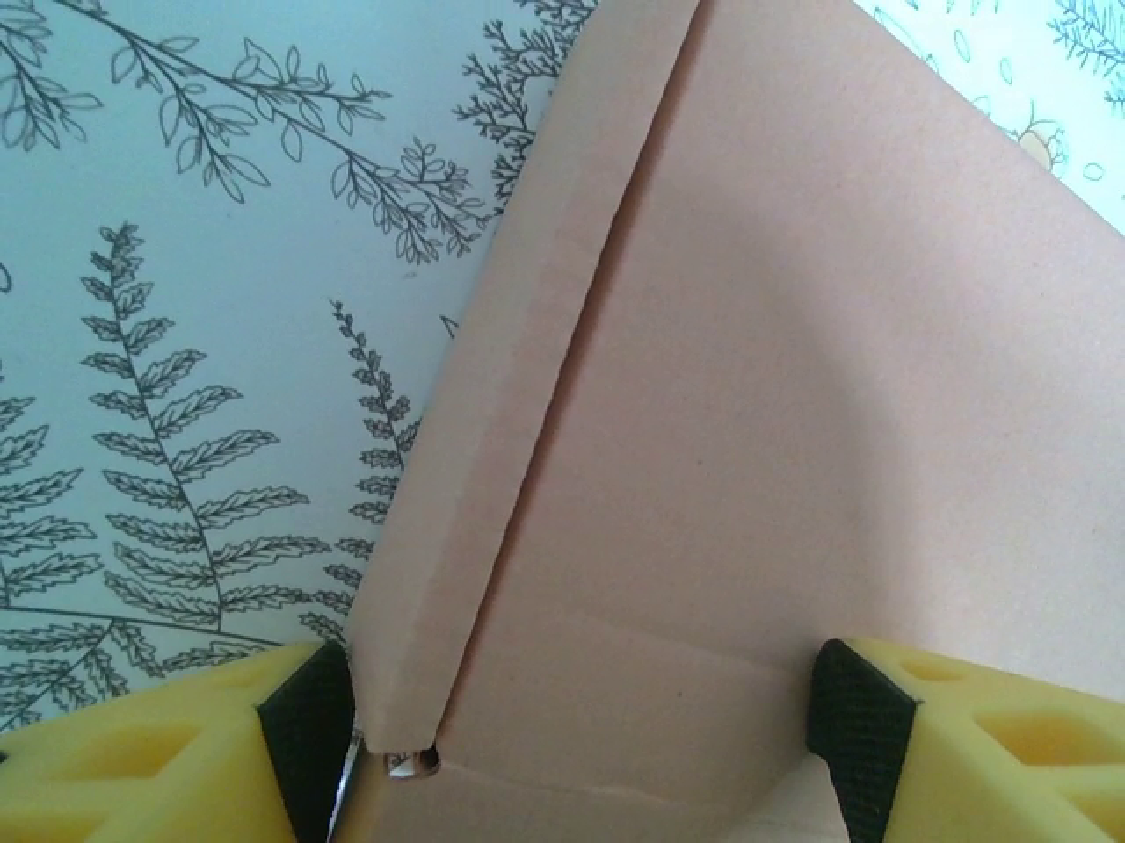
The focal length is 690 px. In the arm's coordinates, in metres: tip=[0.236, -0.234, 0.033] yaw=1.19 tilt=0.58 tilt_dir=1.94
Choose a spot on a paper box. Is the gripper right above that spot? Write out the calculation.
Paper box: at (779, 396)
Going straight down, the gripper lands at: (581, 672)
Gap right in the image ≈ 0.031 m
Gap up in the image ≈ 0.037 m
Image right, in the arm's axes = (cos(yaw), sin(yaw)) = (cos(1.19), sin(1.19)) = (0.372, 0.928)
Image up, in the arm's axes = (-sin(yaw), cos(yaw)) = (-0.928, 0.372)
Move = gap right * image right + gap up * image up = 0.031 * (0.372, 0.928) + 0.037 * (-0.928, 0.372) = (-0.023, 0.043) m
Target = tip + move = (0.236, -0.234) + (-0.023, 0.043) = (0.213, -0.191) m
Length of the move = sqrt((-0.023)^2 + 0.043^2) = 0.049 m
Lined up (within 0.02 m)? 0.049 >= 0.02, so no
